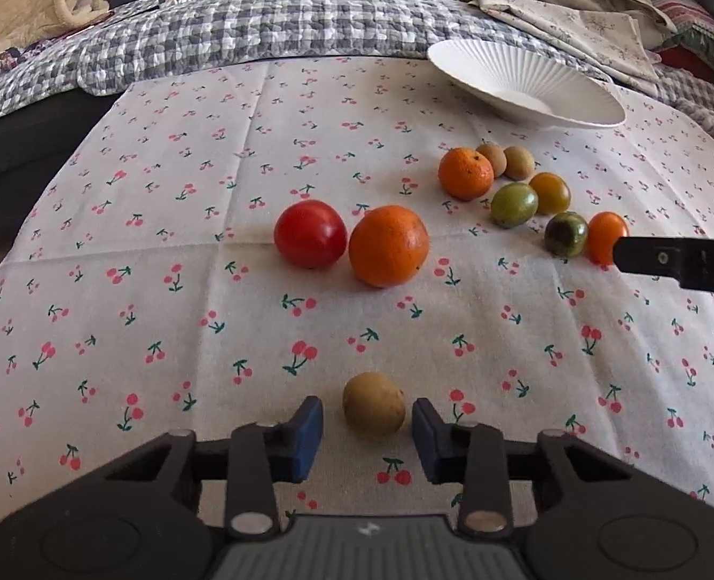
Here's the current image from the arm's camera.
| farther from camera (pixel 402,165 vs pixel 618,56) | pixel 618,56 |
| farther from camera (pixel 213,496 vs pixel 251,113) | pixel 251,113 |
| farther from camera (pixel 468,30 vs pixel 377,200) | pixel 468,30 |
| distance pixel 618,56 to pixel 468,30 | 28.1 cm |
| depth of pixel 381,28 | 41.8 cm |
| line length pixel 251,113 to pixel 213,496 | 31.8 cm |
